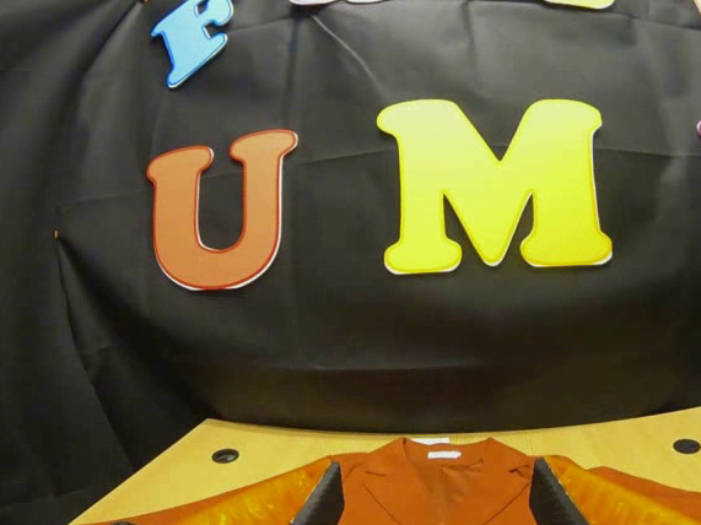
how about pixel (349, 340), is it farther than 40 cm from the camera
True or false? True
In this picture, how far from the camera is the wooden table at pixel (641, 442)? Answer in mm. Around 475 mm.
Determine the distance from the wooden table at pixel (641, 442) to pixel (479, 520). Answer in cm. About 36.1 cm apart.
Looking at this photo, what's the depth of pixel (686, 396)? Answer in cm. Around 51.3 cm.
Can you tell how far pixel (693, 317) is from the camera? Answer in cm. It's about 48.5 cm away.
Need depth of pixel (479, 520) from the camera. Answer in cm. Somewhere near 38.1 cm.
